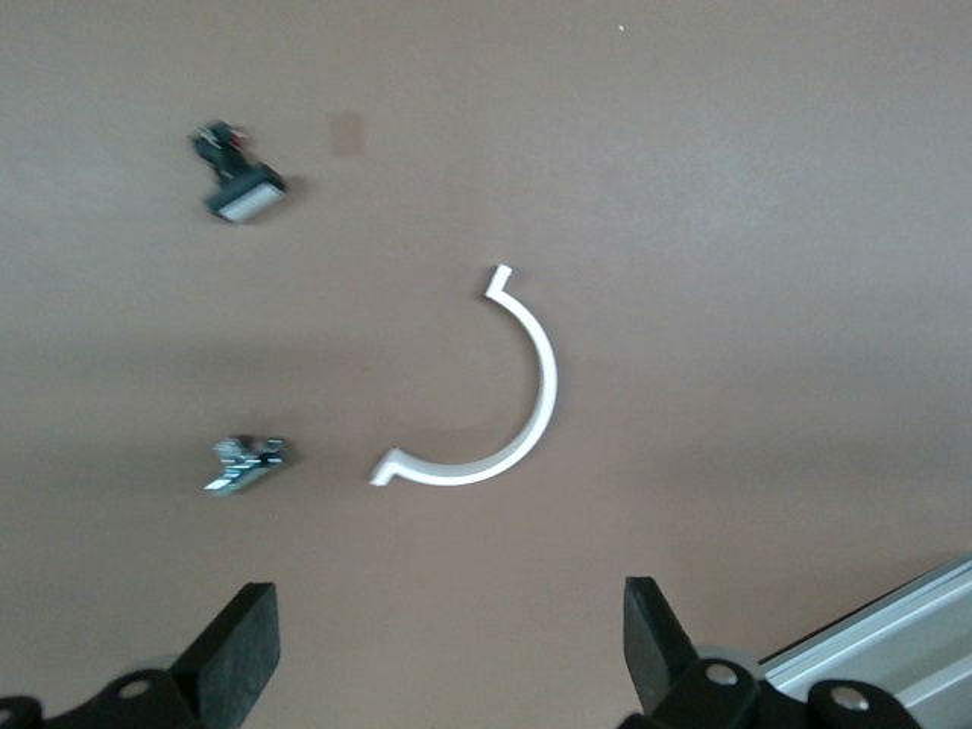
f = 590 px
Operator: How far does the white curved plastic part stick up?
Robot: 0.018 meters
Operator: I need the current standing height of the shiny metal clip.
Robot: 0.018 meters
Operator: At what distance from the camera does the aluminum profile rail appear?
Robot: 0.507 meters
